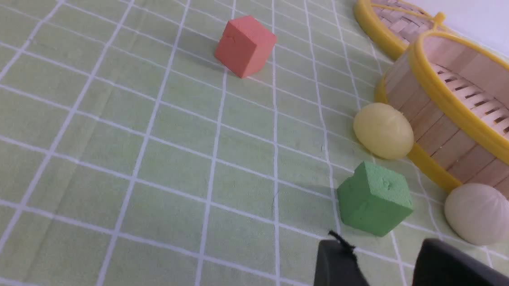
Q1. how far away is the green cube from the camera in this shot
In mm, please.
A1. 271 mm

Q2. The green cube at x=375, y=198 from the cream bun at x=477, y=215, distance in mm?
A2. 107 mm

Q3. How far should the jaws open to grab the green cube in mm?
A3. 52 mm

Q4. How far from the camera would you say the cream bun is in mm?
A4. 317 mm

